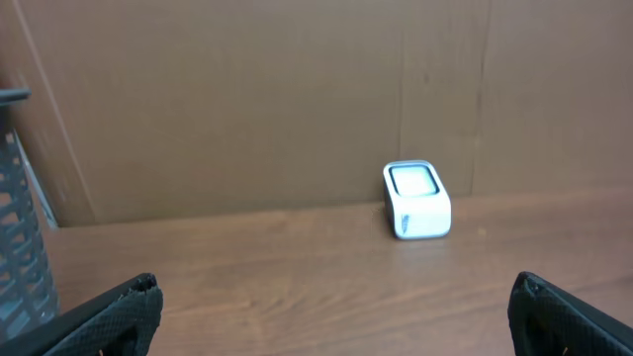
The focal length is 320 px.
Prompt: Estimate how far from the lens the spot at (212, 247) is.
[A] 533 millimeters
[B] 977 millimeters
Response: A

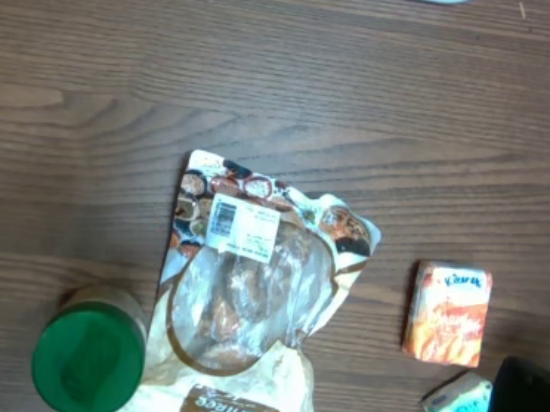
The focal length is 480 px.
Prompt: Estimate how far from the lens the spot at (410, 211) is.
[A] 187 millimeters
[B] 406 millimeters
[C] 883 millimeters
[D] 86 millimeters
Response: B

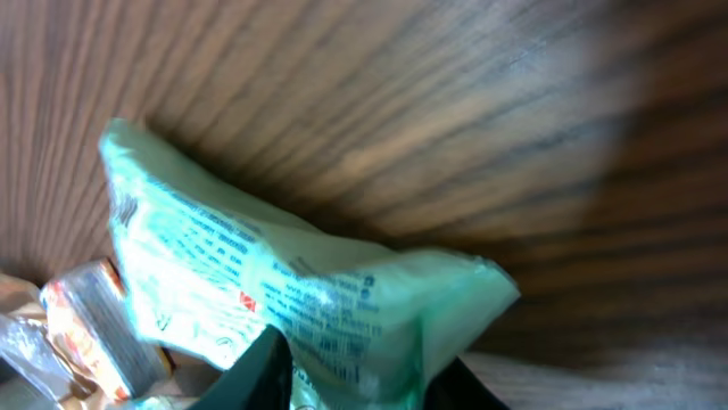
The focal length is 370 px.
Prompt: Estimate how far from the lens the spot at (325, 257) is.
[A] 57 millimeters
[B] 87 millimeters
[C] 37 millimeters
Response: B

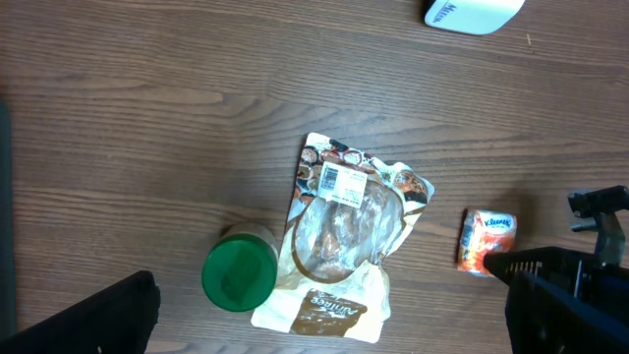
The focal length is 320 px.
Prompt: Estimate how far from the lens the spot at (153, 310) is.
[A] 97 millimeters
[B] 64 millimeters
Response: A

